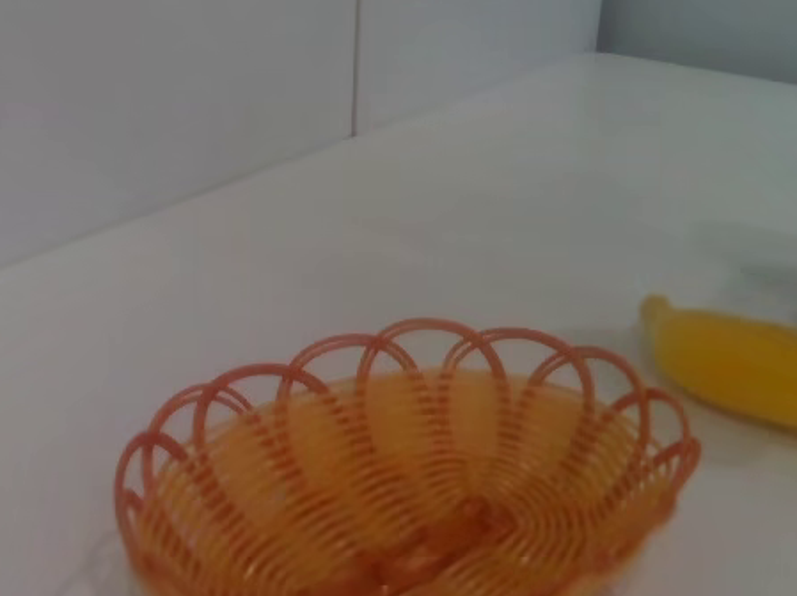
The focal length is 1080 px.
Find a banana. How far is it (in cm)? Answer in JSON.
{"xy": [757, 364], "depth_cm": 39.5}
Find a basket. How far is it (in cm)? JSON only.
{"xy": [410, 492], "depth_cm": 33.1}
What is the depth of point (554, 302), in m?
0.494
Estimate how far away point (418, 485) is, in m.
0.333
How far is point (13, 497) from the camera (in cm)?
35.7
